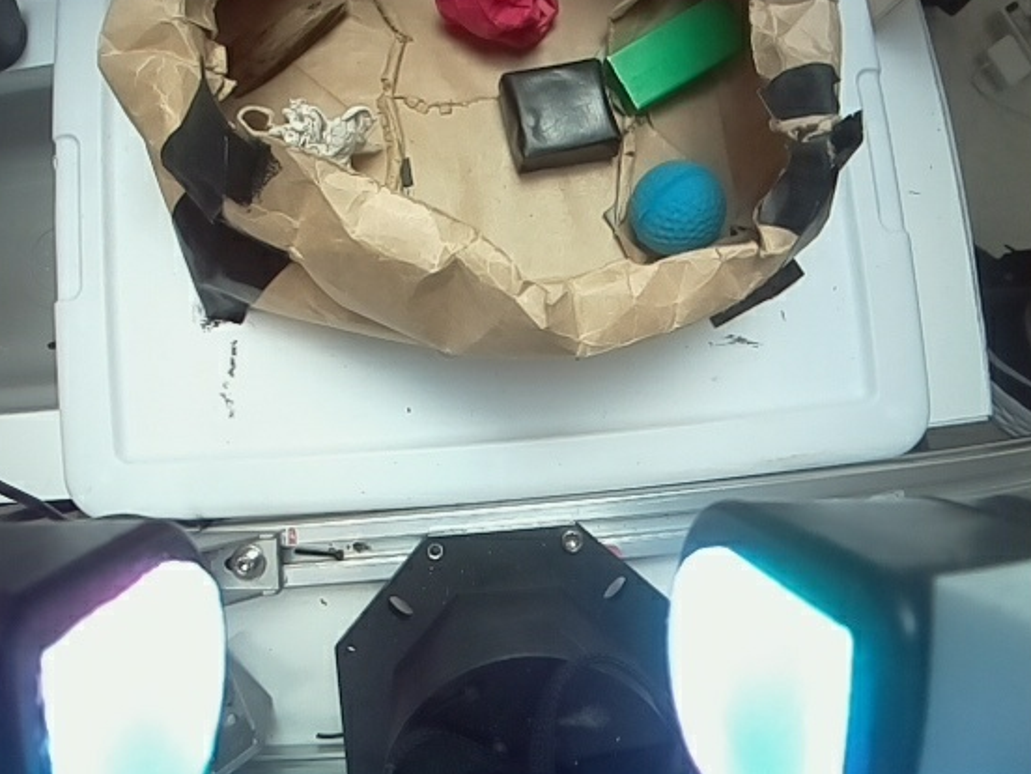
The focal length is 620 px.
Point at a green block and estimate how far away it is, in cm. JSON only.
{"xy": [701, 40], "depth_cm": 27.0}
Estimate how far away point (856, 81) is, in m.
0.278
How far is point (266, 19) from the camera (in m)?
0.289
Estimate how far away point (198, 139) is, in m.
0.186
